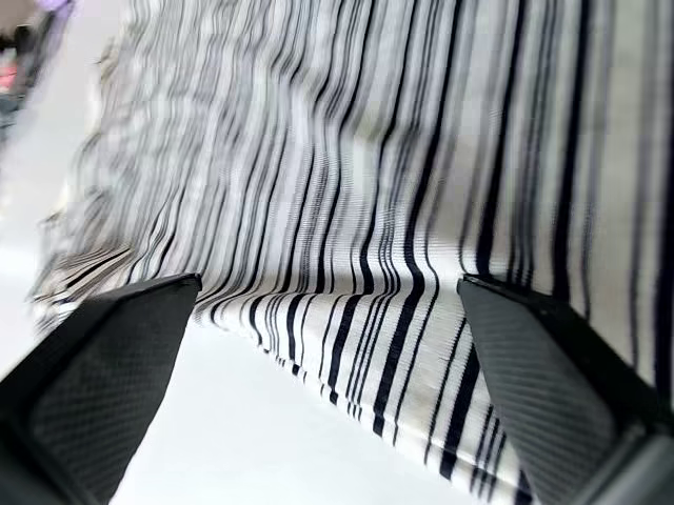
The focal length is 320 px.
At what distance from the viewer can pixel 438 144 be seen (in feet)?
0.34

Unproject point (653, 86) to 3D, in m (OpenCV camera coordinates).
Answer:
(0.087, -0.051, 0.086)

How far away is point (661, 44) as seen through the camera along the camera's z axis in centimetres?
8.5

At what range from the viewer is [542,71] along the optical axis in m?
0.10

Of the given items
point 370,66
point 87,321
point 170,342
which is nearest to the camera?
point 87,321

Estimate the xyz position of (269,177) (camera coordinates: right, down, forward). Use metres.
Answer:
(-0.036, -0.048, 0.167)

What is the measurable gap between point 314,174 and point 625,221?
0.11 m

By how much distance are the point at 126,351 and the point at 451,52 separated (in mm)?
137

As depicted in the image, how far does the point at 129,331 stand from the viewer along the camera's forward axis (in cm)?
6.6

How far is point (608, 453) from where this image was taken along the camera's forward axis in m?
0.05

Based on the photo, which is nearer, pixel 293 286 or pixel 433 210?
pixel 433 210

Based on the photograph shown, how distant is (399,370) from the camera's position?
0.11 m

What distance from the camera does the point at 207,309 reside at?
172mm

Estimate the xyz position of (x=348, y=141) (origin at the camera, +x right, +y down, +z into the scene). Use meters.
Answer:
(0.004, -0.054, 0.134)

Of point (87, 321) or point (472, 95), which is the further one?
point (472, 95)

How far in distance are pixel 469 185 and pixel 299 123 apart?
0.310ft

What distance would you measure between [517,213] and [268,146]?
0.13 meters

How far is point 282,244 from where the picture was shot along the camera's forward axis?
0.15m

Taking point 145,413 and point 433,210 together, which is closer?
point 145,413

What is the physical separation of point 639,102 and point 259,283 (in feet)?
0.48

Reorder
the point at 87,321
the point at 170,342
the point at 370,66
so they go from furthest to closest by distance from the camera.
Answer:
the point at 370,66
the point at 170,342
the point at 87,321

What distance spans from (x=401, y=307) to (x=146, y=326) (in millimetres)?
72

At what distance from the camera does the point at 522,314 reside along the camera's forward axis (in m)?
0.07
